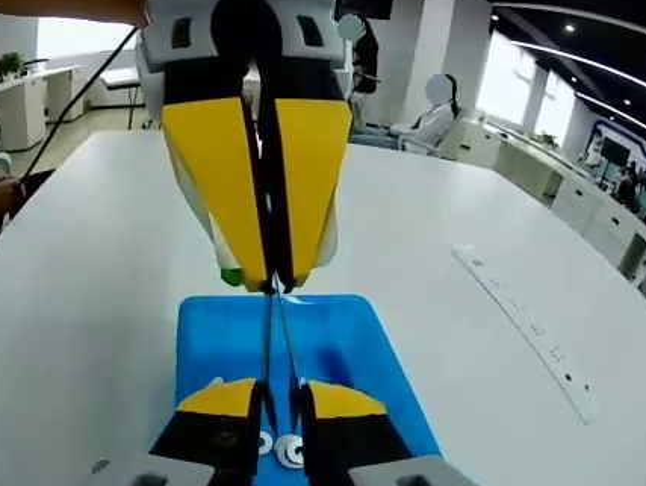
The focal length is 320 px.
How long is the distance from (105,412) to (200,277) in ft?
0.487

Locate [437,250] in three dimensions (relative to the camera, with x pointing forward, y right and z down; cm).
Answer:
(41.0, 15.5, 1.0)

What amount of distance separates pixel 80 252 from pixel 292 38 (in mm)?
288

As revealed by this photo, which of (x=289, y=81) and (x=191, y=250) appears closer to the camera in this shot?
(x=289, y=81)

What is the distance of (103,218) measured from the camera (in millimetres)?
304

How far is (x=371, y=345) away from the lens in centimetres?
19.7

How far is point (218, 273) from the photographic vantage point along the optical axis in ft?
0.917

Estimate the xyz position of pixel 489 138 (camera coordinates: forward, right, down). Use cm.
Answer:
(266.0, 162.5, -97.9)

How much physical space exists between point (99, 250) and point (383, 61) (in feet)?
14.811

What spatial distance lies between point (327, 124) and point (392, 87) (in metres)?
4.639

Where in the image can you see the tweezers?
(267, 356)

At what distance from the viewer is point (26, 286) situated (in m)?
0.190

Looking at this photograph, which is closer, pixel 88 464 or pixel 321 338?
pixel 88 464

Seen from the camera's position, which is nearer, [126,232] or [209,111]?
[209,111]

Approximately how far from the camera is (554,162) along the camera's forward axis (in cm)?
245.5

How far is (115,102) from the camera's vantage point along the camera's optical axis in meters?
3.280

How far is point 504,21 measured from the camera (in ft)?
11.192

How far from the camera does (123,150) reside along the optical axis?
1.568 ft
